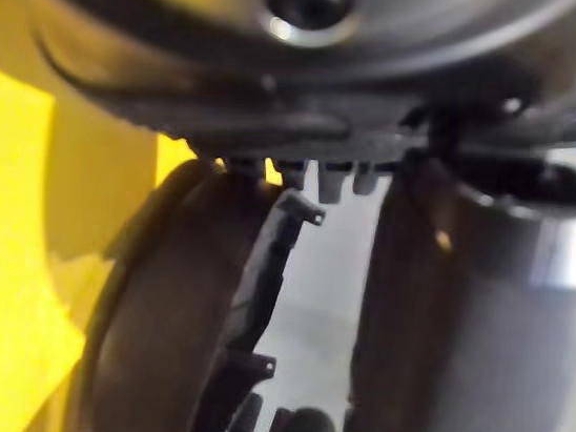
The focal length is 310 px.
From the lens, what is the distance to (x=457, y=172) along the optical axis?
0.172ft

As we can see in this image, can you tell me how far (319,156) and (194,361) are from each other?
2.60 inches

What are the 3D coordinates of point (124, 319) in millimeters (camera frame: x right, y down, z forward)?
(-49, 31, 98)

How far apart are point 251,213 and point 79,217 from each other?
47 mm

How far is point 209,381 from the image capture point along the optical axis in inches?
3.63

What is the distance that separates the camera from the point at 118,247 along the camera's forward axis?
0.342ft

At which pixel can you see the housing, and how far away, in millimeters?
(168,312), 96 millimeters

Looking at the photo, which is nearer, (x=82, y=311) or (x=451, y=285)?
(x=451, y=285)

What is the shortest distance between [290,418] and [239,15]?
0.128 m

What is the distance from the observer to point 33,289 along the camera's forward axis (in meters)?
0.081

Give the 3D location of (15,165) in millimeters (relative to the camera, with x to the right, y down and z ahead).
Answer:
(-56, -10, 69)

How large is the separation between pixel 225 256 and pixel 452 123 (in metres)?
0.073

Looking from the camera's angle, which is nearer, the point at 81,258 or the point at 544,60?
the point at 544,60

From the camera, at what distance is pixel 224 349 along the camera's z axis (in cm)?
9.4

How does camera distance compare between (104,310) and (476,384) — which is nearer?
(476,384)

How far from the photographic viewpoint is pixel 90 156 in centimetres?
8.6

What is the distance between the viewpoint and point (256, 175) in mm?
117

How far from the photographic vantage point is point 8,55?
0.202 feet
